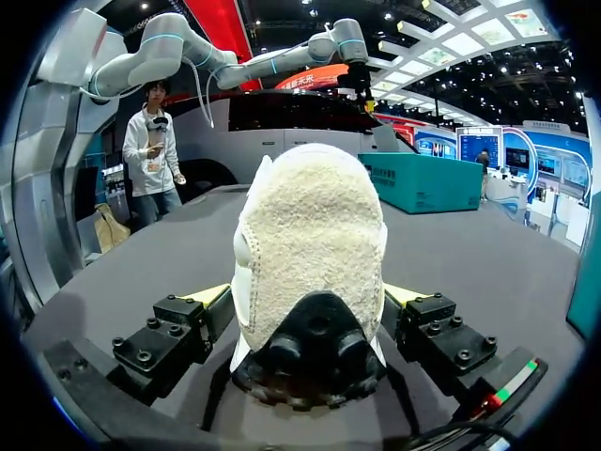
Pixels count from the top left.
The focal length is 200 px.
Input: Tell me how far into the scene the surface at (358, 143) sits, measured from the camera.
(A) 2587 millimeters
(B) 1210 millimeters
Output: (A) 2587 millimeters
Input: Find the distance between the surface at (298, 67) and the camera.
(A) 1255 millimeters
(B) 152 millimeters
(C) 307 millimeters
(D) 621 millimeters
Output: (D) 621 millimeters
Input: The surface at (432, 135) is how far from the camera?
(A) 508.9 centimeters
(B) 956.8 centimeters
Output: (A) 508.9 centimeters
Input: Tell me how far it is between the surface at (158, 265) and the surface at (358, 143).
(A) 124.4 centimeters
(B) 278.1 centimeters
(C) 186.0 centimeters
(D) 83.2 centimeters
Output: (B) 278.1 centimeters
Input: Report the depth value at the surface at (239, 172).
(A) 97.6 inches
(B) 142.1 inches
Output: (A) 97.6 inches
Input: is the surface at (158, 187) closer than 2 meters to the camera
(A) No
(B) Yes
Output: (B) Yes
